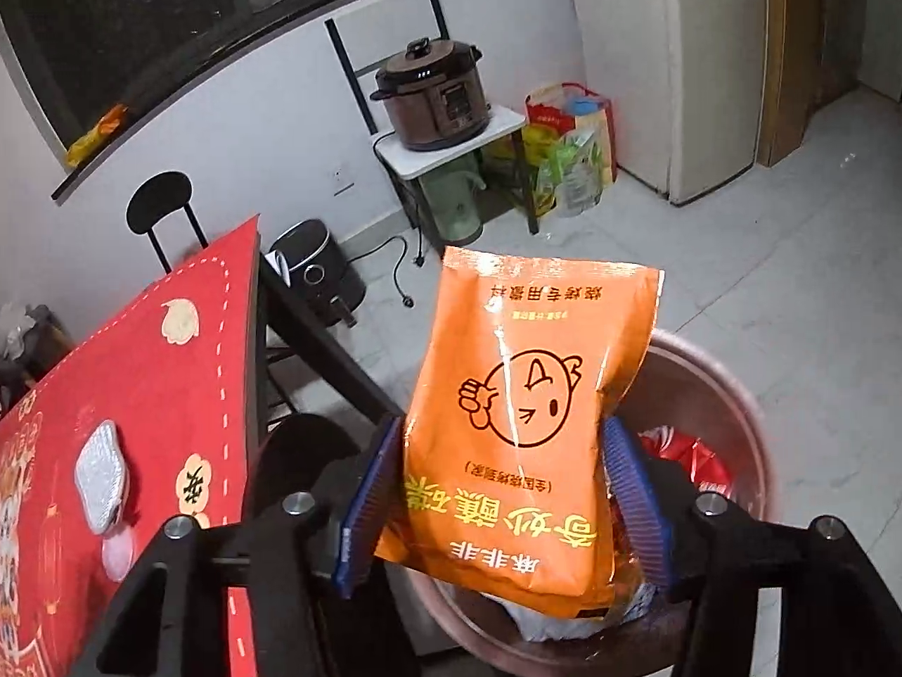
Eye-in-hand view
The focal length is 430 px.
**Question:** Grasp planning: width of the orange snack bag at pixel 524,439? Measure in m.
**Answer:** 0.052m

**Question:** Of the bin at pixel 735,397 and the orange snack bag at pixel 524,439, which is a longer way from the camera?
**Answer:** the bin

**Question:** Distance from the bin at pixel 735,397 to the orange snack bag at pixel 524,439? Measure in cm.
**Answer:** 22.2cm

